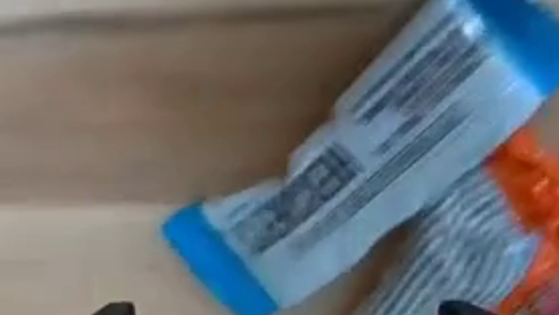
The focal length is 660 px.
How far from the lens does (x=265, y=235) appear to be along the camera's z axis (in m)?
0.140

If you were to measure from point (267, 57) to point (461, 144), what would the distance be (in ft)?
0.141

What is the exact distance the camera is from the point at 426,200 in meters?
0.133

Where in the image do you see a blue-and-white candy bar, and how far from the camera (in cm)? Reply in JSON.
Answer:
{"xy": [380, 130], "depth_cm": 12.8}

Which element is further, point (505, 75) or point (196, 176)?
point (196, 176)

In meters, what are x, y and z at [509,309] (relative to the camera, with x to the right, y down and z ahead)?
(0.050, 0.034, 0.145)

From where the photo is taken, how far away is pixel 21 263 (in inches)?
6.20

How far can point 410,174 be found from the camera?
0.130 m

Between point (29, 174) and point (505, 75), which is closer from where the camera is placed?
point (505, 75)

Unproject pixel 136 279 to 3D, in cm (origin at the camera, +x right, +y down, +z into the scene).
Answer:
(-3.6, 3.1, 16.0)

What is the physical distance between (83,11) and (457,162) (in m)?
0.081

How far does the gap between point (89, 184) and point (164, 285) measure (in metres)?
0.032

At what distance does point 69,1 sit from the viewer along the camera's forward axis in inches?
5.29

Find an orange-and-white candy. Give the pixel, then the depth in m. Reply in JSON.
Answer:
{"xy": [457, 267], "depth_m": 0.137}

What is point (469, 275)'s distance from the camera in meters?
0.137

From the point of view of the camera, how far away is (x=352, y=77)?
5.56 inches

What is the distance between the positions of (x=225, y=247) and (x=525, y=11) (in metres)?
0.077

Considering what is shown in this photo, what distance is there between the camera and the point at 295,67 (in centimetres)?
14.0
